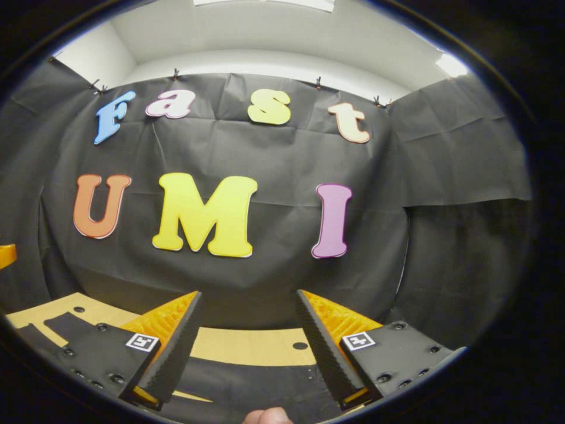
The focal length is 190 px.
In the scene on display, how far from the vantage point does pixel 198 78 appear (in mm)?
663

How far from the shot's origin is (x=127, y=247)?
1.589 ft

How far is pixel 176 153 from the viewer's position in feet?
1.946

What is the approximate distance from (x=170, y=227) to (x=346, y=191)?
0.694 m

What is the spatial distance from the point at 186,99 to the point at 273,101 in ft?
1.349

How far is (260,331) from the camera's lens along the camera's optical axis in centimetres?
62.1

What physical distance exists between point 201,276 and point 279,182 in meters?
0.465

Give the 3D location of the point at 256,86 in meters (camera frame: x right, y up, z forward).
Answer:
(-0.097, 0.734, 0.759)

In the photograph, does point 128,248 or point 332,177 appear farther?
point 332,177

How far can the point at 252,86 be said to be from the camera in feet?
2.470

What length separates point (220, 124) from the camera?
2.184 feet

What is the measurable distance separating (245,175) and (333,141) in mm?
461

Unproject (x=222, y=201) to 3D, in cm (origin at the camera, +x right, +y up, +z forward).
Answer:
(-20.1, 4.0, 61.2)

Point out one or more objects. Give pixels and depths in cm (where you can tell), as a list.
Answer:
- wall [459,177]
- jeans [248,389]
- tabletop [248,345]: 49.9 cm

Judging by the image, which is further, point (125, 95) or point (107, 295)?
point (125, 95)

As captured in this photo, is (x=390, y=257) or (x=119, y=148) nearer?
(x=119, y=148)

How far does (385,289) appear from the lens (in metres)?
0.750

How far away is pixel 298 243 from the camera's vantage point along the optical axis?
659mm
